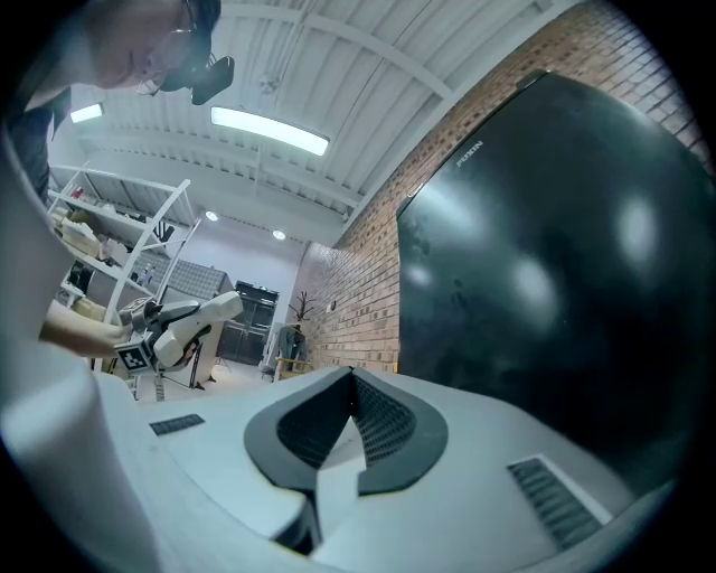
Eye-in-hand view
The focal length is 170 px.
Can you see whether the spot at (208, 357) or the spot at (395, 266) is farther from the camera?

the spot at (208, 357)

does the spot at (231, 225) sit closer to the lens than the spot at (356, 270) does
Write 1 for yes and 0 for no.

0

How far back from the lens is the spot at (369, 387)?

0.09 m

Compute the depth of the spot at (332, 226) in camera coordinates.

2.26 m

